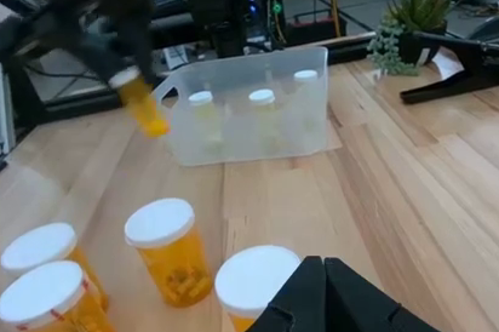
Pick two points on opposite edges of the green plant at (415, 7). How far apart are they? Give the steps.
True span ≈ 8.9 cm
Edges: (389, 7), (451, 7)
Apparent span = 451 − 389 = 62 px
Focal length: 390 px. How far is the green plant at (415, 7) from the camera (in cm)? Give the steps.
Distance from the camera = focal length × true span ÷ apparent span = 390 × 8.9 ÷ 62 = 56.0 cm
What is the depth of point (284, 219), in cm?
34.7
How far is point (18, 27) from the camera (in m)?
0.330
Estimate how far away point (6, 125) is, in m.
0.595
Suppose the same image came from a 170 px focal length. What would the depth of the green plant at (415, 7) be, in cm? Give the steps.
Distance from the camera = focal length × true span ÷ apparent span = 170 × 8.9 ÷ 62 = 24.4 cm
